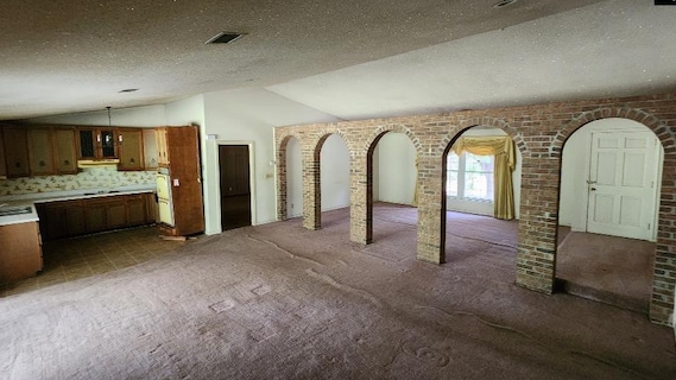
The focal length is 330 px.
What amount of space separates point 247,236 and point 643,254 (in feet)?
22.1

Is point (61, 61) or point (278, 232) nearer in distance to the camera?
point (61, 61)

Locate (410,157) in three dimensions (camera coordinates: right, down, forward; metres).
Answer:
(2.19, -0.99, 9.93)

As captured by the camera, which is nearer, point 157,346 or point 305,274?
point 157,346

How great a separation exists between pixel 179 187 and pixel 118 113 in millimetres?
2377

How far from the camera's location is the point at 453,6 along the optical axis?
5.50ft

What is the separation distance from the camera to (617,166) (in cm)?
605

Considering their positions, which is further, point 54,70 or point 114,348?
point 114,348

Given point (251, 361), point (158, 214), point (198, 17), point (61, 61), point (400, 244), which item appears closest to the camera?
point (198, 17)

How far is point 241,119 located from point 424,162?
4.08 m

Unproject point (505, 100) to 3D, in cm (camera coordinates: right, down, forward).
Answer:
(290, -155, 563)

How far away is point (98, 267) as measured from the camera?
203 inches

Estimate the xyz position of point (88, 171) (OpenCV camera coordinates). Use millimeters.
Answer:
(-5196, -391, 7097)

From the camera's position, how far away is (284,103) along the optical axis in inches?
304

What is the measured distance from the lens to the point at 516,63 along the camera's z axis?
415 cm

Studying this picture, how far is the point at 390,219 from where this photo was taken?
319 inches

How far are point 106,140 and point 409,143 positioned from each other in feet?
24.6

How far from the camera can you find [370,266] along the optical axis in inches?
197

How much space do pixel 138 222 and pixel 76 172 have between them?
151 cm

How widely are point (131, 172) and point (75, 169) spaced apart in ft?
3.57

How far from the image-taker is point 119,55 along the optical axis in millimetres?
2048

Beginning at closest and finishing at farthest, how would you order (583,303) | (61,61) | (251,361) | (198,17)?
(198,17), (61,61), (251,361), (583,303)

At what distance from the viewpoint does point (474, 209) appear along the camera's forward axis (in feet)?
28.3
